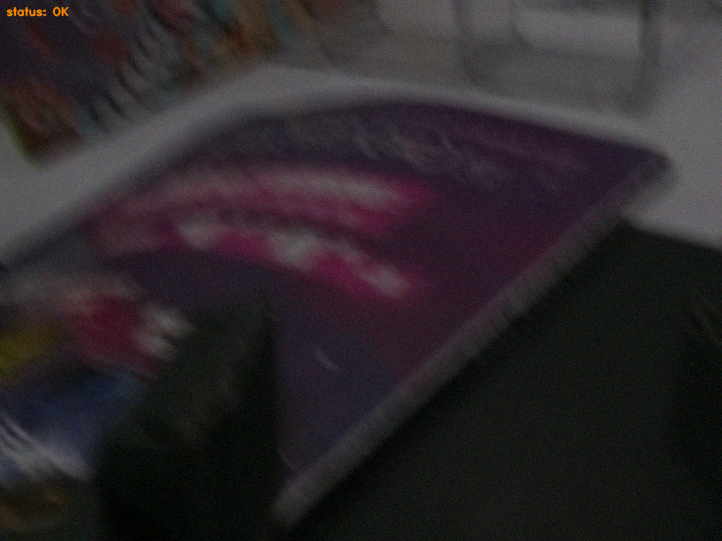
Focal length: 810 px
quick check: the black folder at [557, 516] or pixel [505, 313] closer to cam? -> The black folder at [557, 516].
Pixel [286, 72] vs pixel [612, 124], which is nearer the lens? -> Pixel [612, 124].
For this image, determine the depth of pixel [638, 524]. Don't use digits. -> Twelve centimetres.
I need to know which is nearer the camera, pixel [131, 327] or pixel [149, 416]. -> Pixel [149, 416].
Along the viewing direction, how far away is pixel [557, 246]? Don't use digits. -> Seventeen centimetres.
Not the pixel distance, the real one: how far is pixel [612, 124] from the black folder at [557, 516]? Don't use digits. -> Twenty-one centimetres.
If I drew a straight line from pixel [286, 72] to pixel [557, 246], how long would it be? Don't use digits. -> Twenty-five centimetres.
